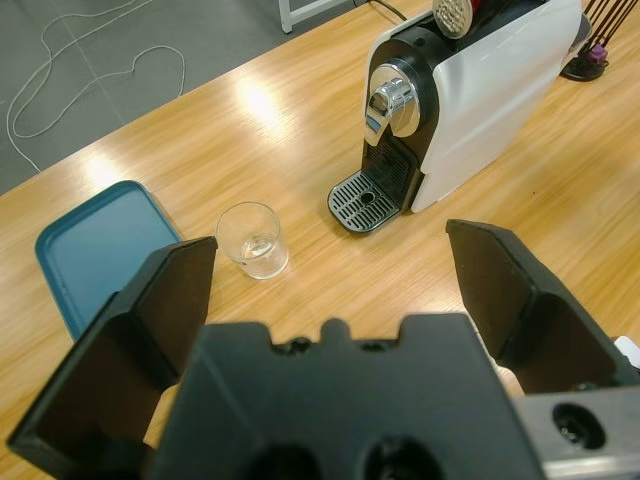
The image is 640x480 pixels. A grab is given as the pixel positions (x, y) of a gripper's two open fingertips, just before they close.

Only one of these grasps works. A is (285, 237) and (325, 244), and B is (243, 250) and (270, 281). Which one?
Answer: B

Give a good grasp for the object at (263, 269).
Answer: [[258, 244], [277, 278]]

